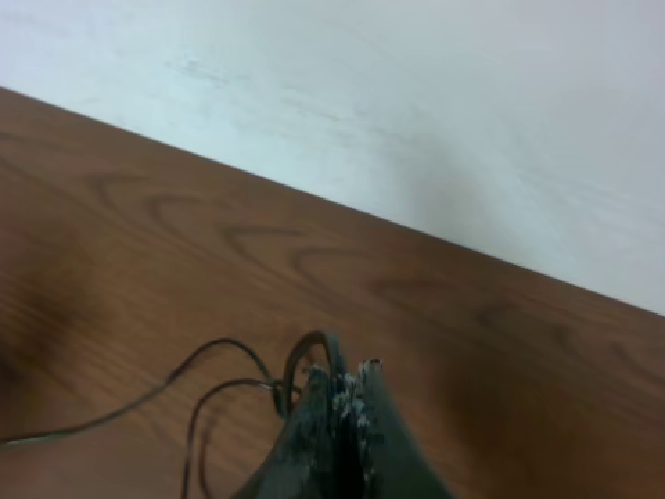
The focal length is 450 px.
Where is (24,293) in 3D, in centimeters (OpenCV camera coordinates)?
(-34.5, 4.9, 50.1)

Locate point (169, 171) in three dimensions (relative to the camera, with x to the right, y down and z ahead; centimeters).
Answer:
(-22.6, -10.9, 62.3)

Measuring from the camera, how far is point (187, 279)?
53.4 cm

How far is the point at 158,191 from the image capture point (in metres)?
0.601

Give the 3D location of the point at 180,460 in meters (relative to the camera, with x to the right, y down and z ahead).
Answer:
(-0.145, 0.201, 0.428)

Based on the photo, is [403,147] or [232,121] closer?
[403,147]

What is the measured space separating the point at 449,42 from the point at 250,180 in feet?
1.079

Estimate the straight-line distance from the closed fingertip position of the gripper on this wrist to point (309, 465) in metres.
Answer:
0.037

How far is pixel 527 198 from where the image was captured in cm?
50.9

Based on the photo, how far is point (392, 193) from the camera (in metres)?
0.573

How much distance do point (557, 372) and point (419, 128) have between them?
0.323 metres

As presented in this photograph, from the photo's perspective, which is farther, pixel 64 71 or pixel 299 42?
pixel 64 71

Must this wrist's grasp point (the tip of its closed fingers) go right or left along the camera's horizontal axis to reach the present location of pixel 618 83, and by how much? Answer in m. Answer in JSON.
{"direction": "right", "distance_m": 0.246}

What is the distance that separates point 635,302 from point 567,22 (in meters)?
0.391

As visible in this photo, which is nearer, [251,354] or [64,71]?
[251,354]

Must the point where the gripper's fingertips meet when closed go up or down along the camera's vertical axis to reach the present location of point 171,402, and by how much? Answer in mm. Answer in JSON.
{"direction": "down", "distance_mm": 121}

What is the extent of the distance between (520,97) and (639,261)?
0.863ft

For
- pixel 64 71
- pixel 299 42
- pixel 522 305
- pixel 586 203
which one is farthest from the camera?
pixel 64 71

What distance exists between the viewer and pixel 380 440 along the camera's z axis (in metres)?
0.064

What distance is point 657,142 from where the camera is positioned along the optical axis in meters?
0.408

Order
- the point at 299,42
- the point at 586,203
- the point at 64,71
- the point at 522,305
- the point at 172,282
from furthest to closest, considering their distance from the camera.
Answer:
1. the point at 64,71
2. the point at 522,305
3. the point at 172,282
4. the point at 586,203
5. the point at 299,42

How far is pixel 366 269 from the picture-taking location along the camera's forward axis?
56.9 centimetres

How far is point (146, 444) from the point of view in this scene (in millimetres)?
432

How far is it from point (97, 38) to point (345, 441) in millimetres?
617

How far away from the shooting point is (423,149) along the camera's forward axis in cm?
50.5

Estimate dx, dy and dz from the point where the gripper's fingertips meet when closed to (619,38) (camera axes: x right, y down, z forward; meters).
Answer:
(0.230, -0.204, 0.259)

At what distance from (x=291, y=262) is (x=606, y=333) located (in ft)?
1.318
